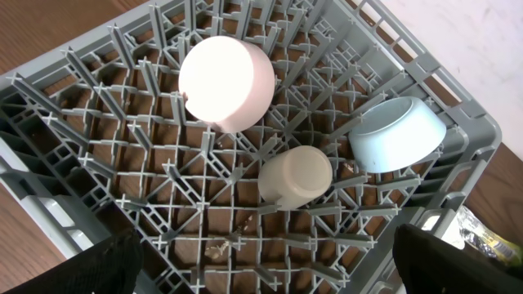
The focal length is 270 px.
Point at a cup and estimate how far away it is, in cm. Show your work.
Location: (295, 176)
Edge pixels: (282, 153), (306, 201)
Size in pixels = sqrt((306 - 282)^2 + (201 - 153)^2) = 54 px
Real size ≈ 5.7 cm
Depth = focal length * real size / size in pixels = 270 * 5.7 / 54 = 28.5 cm
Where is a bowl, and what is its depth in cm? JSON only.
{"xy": [400, 131], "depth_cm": 30.1}
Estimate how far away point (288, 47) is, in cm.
43.9
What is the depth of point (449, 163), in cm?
40.7
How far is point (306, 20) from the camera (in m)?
0.446
